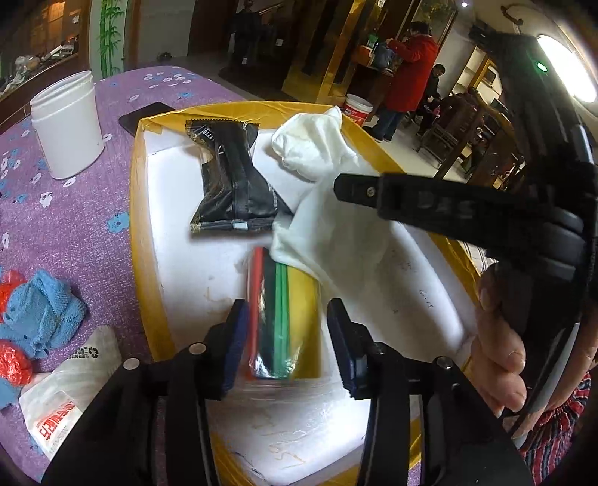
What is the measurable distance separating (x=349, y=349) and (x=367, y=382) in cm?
1.5

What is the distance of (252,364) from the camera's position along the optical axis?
105 mm

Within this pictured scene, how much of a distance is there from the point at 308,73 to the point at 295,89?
21.1 cm

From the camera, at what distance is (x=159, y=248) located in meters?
0.146

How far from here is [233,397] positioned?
10.7 cm

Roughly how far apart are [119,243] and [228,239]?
90 mm

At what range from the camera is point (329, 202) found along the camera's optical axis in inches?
5.96

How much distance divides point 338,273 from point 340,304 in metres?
0.043

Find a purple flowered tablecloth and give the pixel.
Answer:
[71,221]

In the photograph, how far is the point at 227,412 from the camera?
0.102 meters

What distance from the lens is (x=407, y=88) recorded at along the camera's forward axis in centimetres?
163.8

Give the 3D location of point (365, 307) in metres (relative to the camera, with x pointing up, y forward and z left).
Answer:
(-0.046, 0.157, -0.057)

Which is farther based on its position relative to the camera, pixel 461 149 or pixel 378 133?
pixel 378 133

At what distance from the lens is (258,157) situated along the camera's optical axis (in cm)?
22.0

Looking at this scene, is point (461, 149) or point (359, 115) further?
point (359, 115)

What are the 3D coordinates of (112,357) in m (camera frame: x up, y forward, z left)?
(-0.062, 0.088, 0.096)

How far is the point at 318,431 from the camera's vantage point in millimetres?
105
